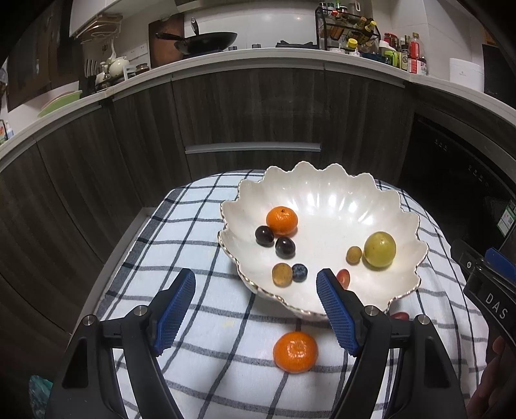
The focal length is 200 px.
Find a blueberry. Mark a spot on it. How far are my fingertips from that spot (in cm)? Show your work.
Where the fingertips would meet: at (255, 271), depth ≈ 13.1 cm
Blueberry: at (264, 234), depth ≈ 27.2 cm
Forward = object depth - fingertip depth = 27.2 - 13.1 = 14.1 cm
Right of the fingertips ≈ 1.2 cm
Down from the fingertips ≈ -1.4 cm
Distance = √(forward² + right² + down²) = √(14.1² + 1.2² + (-1.4)²) = 14.2 cm
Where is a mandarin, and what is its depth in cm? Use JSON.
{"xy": [294, 352], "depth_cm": 14.7}
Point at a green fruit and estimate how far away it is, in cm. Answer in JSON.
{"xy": [380, 245], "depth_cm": 21.5}
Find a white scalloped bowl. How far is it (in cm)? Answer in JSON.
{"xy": [339, 208], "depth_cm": 32.8}
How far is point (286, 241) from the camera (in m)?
0.257
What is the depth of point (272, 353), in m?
0.175
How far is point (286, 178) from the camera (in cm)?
34.0
